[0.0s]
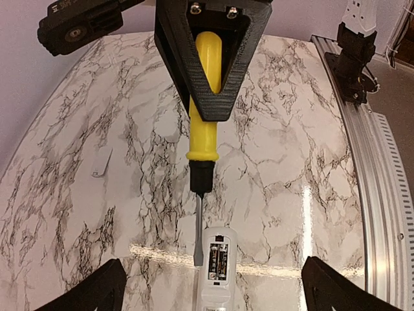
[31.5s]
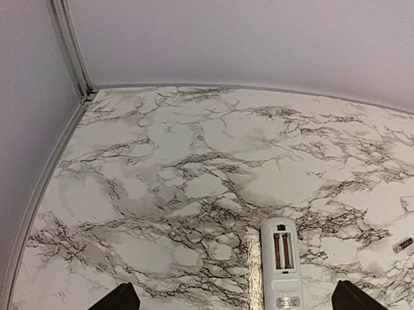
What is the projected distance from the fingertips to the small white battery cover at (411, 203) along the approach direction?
The gripper's remaining advance to be level with the small white battery cover at (411, 203) is 8.9 inches.
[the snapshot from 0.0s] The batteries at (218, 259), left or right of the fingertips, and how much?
The lateral move that lines the hand up with the batteries at (218, 259) is 0.3 inches to the right.
